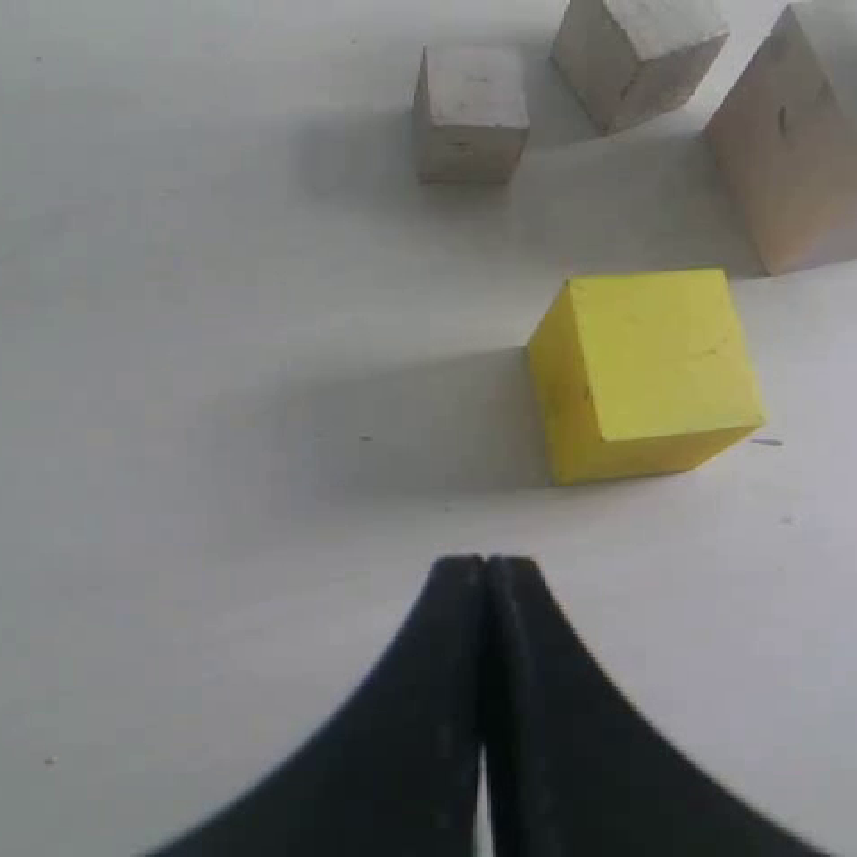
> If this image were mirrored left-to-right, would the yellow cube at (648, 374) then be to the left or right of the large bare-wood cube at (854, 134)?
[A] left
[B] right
[B] right
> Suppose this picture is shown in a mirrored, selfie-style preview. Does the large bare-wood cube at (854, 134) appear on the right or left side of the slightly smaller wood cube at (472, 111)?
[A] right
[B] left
[B] left
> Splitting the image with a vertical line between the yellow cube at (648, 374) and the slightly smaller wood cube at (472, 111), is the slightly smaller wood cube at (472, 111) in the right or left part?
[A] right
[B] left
[B] left
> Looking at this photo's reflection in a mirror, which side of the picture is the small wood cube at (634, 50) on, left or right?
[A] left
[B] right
[A] left
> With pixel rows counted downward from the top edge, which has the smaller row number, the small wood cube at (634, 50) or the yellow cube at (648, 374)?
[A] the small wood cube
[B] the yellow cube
[A] the small wood cube
